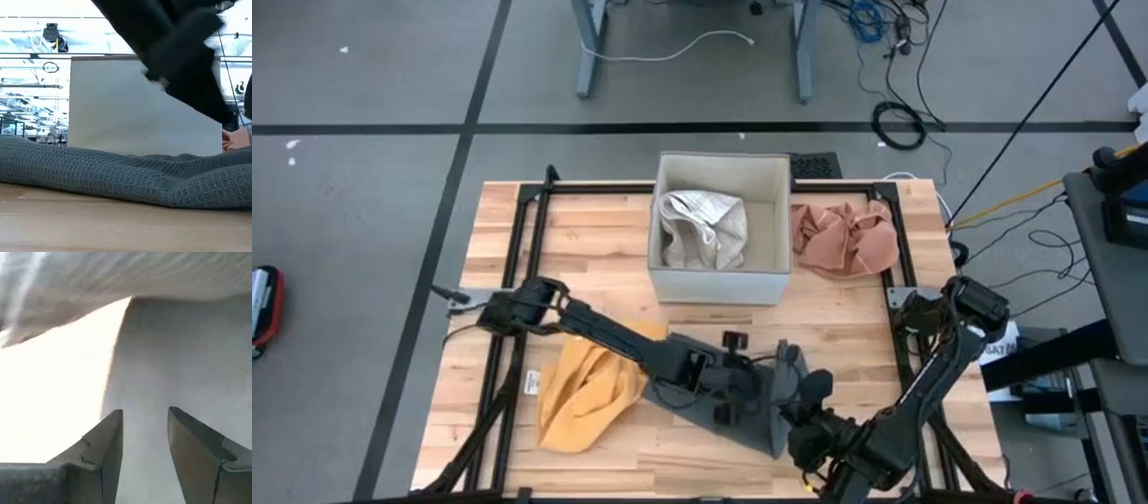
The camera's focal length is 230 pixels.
How far ahead of the fingertips, along the approach axis, is the grey weave at pixel (237, 363), in millimeters? Roughly is fine. Reply in plain English. That'd be 59 millimetres.
Looking down from my wrist, is the grey weave at pixel (237, 363) off to my left? (yes/no) no
